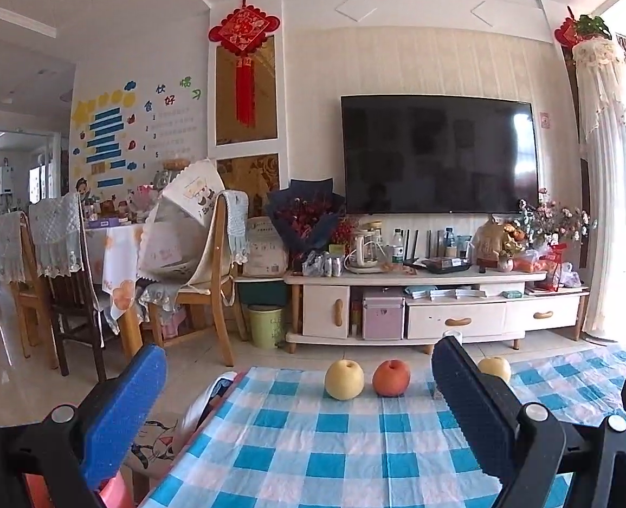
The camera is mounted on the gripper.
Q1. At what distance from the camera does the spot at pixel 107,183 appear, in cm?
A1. 222.2

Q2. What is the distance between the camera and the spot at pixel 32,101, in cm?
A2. 263.5

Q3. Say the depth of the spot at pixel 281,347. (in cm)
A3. 186.1

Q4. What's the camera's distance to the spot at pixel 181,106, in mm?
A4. 2030

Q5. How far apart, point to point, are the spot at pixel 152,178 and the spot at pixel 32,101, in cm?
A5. 265.4

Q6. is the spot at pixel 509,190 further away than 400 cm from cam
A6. No.

